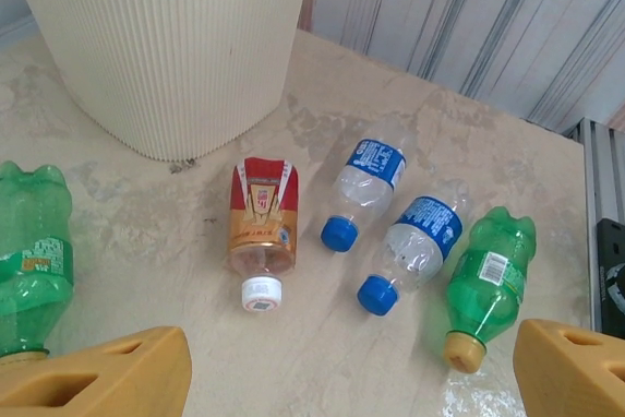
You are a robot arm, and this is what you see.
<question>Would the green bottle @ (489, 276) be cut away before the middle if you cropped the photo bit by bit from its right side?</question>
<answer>yes</answer>
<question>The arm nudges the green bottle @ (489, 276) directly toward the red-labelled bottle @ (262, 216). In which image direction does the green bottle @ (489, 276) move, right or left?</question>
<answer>left</answer>
